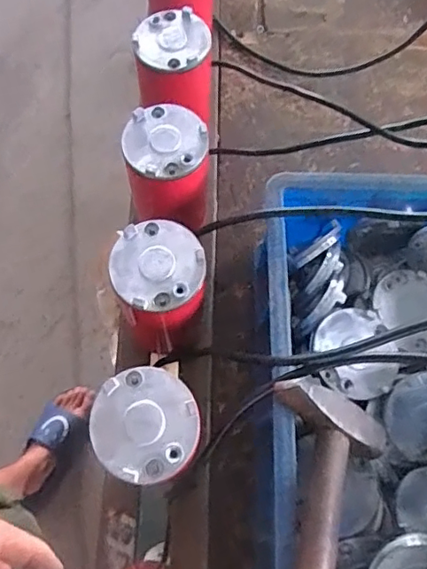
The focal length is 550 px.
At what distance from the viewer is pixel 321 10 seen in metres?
0.760

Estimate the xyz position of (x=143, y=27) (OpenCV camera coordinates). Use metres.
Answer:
(-0.070, -0.260, 0.525)

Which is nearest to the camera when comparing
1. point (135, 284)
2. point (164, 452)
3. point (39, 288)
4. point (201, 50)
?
point (164, 452)

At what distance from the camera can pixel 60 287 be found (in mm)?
1457

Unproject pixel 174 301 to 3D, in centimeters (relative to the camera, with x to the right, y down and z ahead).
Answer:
(-3.0, 1.1, 42.6)

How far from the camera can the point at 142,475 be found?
383mm

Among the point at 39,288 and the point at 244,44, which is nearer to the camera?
the point at 244,44

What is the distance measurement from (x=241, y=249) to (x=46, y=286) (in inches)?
38.37

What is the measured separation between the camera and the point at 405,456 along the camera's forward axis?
19.53 inches

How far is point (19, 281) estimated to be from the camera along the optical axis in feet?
4.821

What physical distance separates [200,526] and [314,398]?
0.651ft

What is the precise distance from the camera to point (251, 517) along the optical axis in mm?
545

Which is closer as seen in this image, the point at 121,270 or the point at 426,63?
the point at 121,270

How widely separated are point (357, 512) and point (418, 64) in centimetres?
56.7

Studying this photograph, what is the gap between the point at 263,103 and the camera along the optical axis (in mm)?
704

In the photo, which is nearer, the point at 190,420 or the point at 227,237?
the point at 190,420

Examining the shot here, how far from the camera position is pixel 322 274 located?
51.7cm

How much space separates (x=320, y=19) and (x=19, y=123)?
116.1cm

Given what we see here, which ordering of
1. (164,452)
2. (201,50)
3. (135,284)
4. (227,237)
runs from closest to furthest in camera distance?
(164,452) < (135,284) < (201,50) < (227,237)

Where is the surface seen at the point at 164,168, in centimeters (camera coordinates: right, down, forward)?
(-4.3, -10.1, 46.6)

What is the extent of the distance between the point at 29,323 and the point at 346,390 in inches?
43.47

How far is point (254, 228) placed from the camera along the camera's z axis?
2.039 feet

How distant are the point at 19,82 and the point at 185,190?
139.6cm
